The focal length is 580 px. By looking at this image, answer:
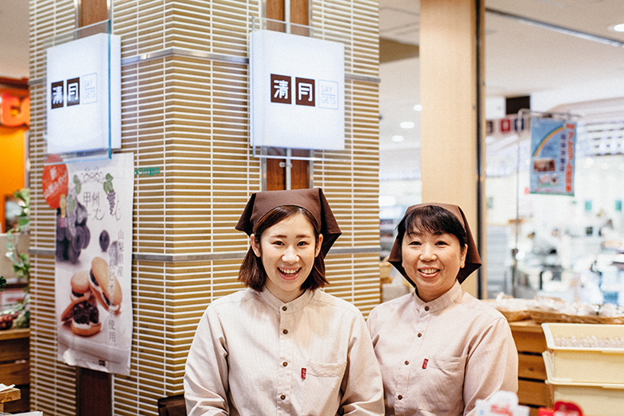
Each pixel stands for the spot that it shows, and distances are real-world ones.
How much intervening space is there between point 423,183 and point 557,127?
7.43 ft

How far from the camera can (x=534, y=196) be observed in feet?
44.0

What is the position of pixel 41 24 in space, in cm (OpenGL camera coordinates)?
(-172, 117, -367)

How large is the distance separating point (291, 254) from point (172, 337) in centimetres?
130

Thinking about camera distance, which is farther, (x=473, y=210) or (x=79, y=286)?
(x=473, y=210)

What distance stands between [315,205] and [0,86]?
8145mm

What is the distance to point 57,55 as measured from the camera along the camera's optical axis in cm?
334

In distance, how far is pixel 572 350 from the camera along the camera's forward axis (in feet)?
7.55

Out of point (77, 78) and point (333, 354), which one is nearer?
point (333, 354)

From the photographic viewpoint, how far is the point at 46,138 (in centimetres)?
342

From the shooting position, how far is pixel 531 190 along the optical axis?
6.07 meters

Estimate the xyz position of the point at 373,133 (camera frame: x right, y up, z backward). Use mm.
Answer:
(389, 475, -3672)

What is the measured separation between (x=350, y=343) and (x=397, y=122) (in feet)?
35.6

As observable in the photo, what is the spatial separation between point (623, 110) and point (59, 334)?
10.4 metres

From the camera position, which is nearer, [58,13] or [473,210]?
[58,13]

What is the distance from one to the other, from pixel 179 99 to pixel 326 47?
92 centimetres

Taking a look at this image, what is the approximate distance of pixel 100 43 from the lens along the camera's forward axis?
3084mm

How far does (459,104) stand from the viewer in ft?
15.7

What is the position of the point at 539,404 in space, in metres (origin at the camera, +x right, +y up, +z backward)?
(1.39, -1.20, -3.53)

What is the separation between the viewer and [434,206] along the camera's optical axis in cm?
214

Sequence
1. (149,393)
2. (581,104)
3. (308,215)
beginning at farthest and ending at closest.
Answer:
(581,104)
(149,393)
(308,215)

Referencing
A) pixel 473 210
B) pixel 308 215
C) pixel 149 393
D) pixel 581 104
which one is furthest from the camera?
pixel 581 104

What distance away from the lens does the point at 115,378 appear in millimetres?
3186
